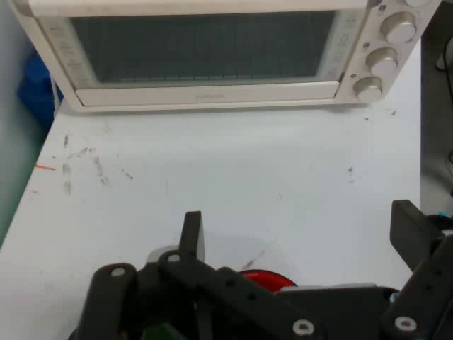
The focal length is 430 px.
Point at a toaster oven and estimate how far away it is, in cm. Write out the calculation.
Location: (115, 54)
Opposite edges: (40, 55), (408, 55)
Size in the image = 408 - 40 = 368 px
True size ≈ 49.8 cm
Depth = focal length × true size / size in the image = 430 × 49.8 / 368 = 58.2 cm
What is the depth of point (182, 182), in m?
0.676
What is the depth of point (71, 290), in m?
0.604
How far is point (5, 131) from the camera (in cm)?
69.0
